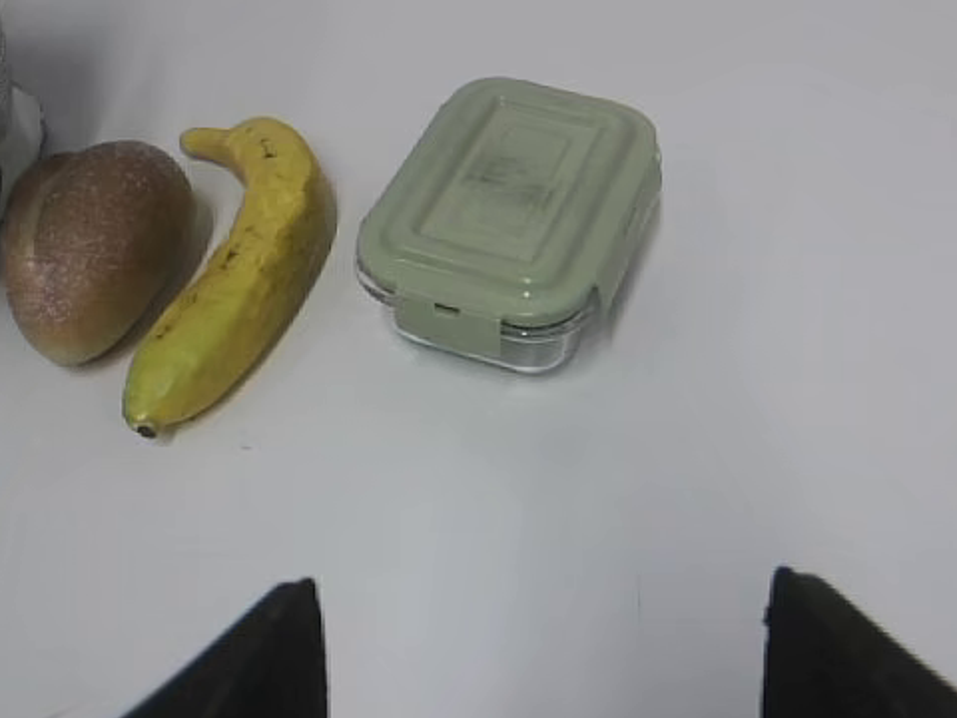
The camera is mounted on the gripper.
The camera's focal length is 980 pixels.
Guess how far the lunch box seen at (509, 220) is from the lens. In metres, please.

Approximately 0.405 metres

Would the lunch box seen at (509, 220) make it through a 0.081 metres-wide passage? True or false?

False

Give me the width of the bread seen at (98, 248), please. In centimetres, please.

Approximately 10.0 centimetres

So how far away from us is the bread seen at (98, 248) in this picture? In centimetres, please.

Approximately 40.1 centimetres

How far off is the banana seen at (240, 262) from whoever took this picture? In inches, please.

Approximately 16.5 inches

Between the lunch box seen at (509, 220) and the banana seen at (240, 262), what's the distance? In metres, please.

Approximately 0.118 metres

